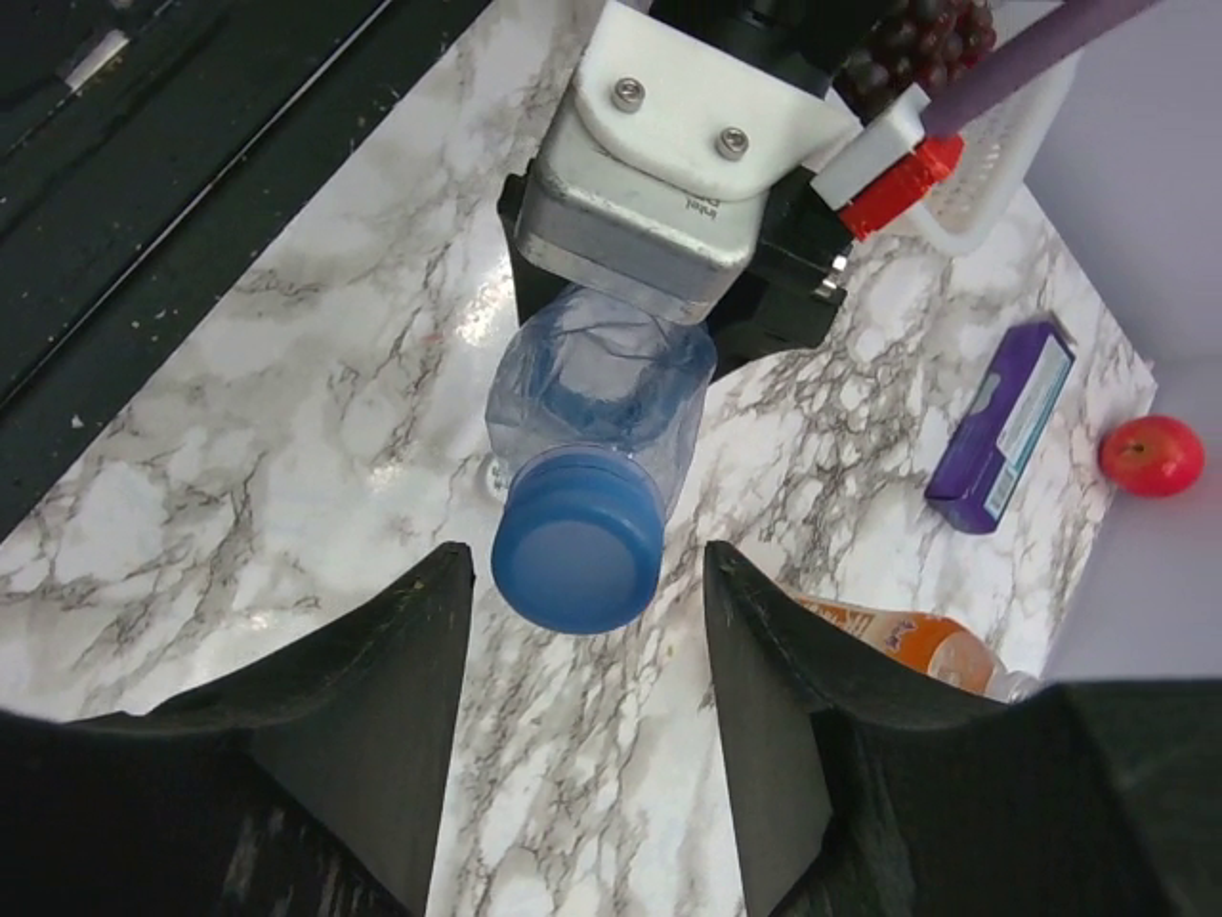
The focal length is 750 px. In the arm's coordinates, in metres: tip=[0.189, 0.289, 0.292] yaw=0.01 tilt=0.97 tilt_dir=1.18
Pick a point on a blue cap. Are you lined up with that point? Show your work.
Blue cap: at (579, 535)
Spot straight below the gripper: (585, 561)
Error right in the picture ≈ -0.007 m
Error up in the picture ≈ 0.007 m
Picture right, in the arm's axes = (cos(yaw), sin(yaw)) = (cos(0.01), sin(0.01)) = (1.000, 0.010)
Picture up, in the arm's axes = (-sin(yaw), cos(yaw)) = (-0.010, 1.000)
Move = error right × picture right + error up × picture up = -0.007 × (1.000, 0.010) + 0.007 × (-0.010, 1.000) = (-0.007, 0.007) m
Goal = tip + move = (0.189, 0.289) + (-0.007, 0.007) = (0.182, 0.296) m
Distance to move = √((-0.007)² + 0.007²) = 0.010 m
Lined up (within 0.02 m)? 0.010 < 0.02, so yes
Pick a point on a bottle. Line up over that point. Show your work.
Bottle: at (596, 400)
Spot straight below the gripper: (585, 561)
Error right in the picture ≈ 0.013 m
Error up in the picture ≈ 0.034 m
Picture right, in the arm's axes = (cos(yaw), sin(yaw)) = (cos(0.01), sin(0.01)) = (1.000, 0.010)
Picture up, in the arm's axes = (-sin(yaw), cos(yaw)) = (-0.010, 1.000)
Move = error right × picture right + error up × picture up = 0.013 × (1.000, 0.010) + 0.034 × (-0.010, 1.000) = (0.013, 0.034) m
Goal = tip + move = (0.189, 0.289) + (0.013, 0.034) = (0.202, 0.323) m
Distance to move = √(0.013² + 0.034²) = 0.036 m
Lined up already (within 0.02 m)? 0.036 ≥ 0.02, so no
